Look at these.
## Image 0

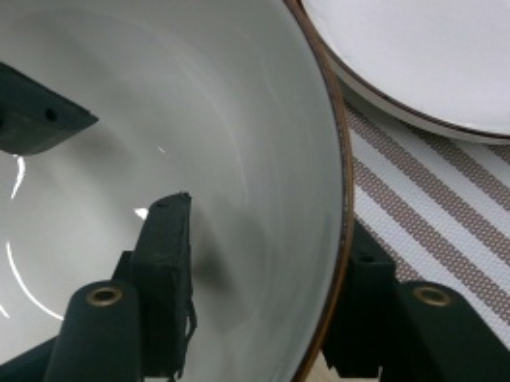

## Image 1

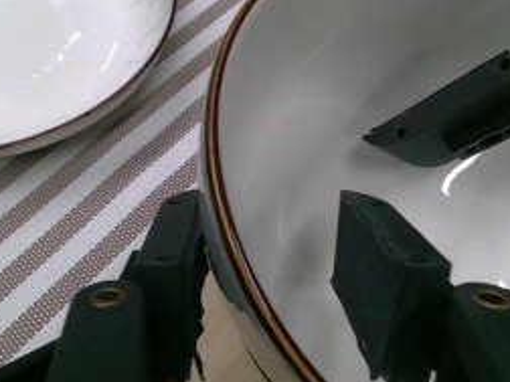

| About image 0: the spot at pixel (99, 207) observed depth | 16.6 cm |
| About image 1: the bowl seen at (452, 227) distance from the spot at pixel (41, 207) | 18.2 cm |
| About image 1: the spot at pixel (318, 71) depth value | 14.5 cm |
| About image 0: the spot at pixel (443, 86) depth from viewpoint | 23.2 cm |
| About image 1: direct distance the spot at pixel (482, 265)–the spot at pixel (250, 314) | 13.1 cm |
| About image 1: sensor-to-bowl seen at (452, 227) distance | 17.6 cm |
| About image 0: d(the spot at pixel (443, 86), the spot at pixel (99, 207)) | 18.4 cm |
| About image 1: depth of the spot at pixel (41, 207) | 20.5 cm |
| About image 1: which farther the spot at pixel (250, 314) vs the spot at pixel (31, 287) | the spot at pixel (31, 287) |
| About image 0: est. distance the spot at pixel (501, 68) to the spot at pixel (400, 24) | 5.8 cm |
